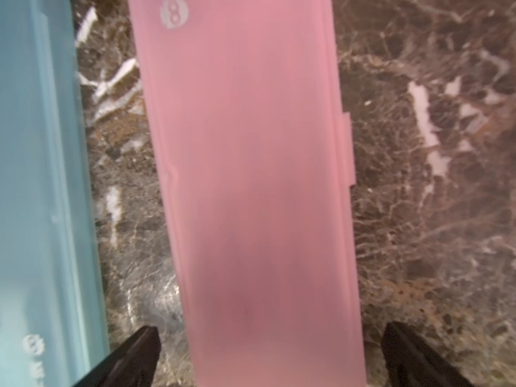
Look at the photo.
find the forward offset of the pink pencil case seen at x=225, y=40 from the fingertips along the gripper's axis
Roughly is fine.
5 centimeters
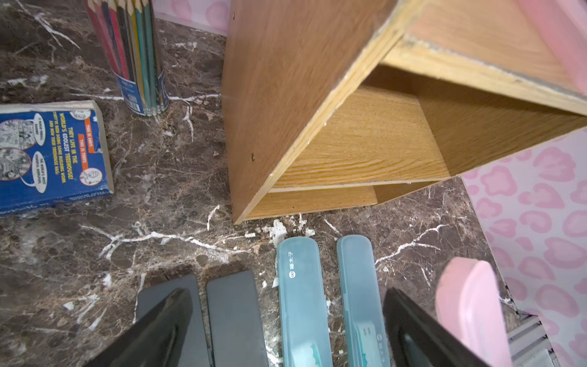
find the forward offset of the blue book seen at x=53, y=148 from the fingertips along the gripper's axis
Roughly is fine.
19 centimeters
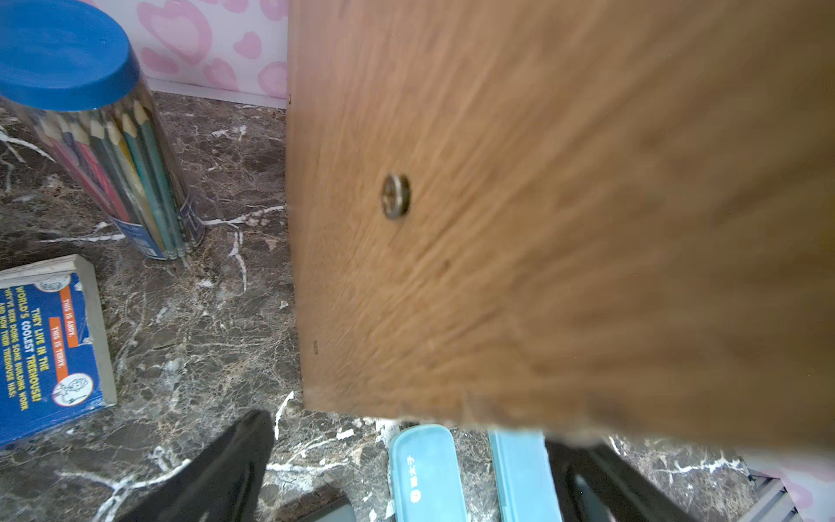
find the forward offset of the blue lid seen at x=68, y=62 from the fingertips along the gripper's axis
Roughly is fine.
12 centimeters
